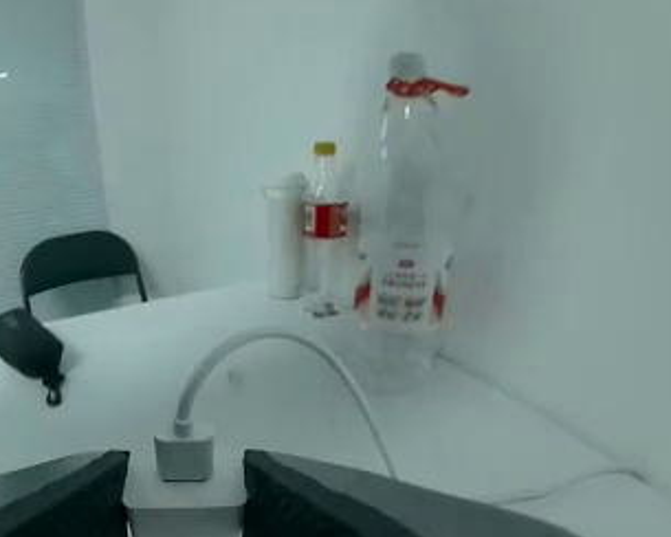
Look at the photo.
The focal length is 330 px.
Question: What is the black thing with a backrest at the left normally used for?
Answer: Sitting on

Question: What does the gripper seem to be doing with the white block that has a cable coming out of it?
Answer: Plugging in or unplugging it

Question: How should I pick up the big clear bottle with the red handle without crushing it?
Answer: Lift it gently by the red handle or the neck, since its thin plastic sides could dent if squeezed.

Question: Looking at this photo, is the surface at (x=441, y=89) or the white charger at (x=183, y=509) farther from where the picture was taken?
Answer: surface at (x=441, y=89)

Question: Please tell me the depth of the surface at (x=190, y=152) as seen from the camera. (Unit: m)
Answer: 0.882

